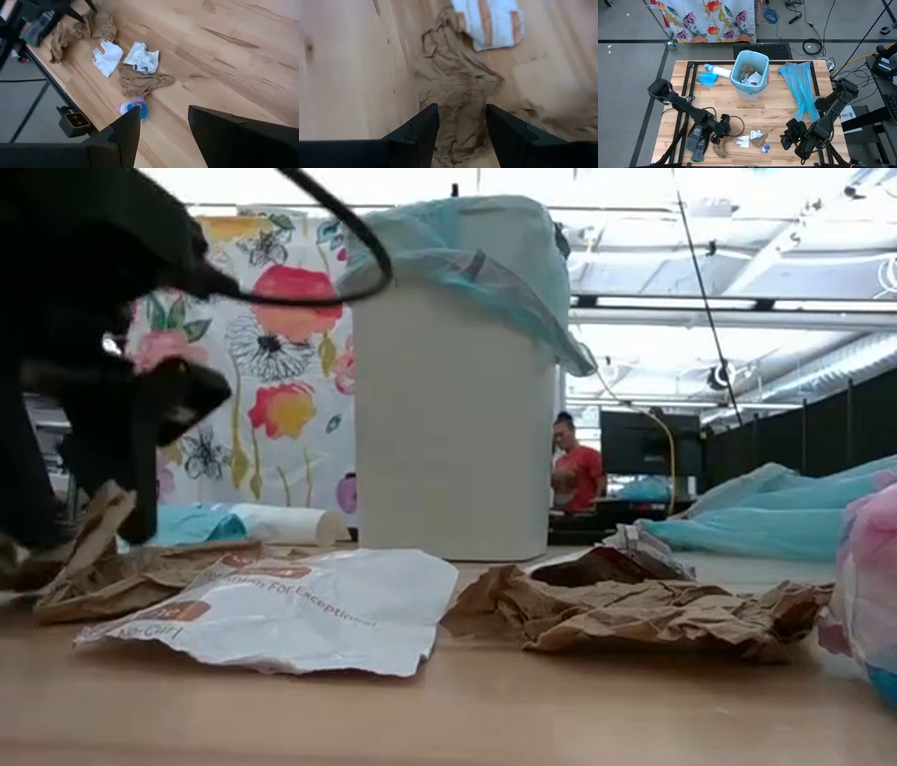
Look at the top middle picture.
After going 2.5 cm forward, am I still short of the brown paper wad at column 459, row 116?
no

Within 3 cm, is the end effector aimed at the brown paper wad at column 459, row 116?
yes

